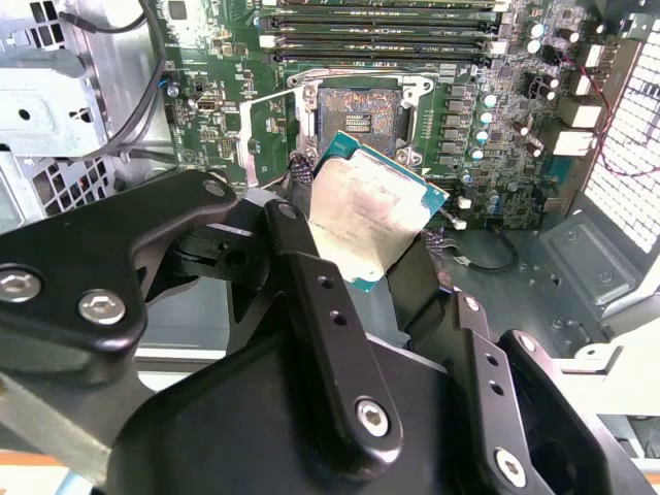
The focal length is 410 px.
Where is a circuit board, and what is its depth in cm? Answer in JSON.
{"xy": [452, 87], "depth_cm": 28.4}
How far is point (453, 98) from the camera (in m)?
0.29
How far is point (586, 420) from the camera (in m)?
0.09
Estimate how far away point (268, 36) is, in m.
0.26
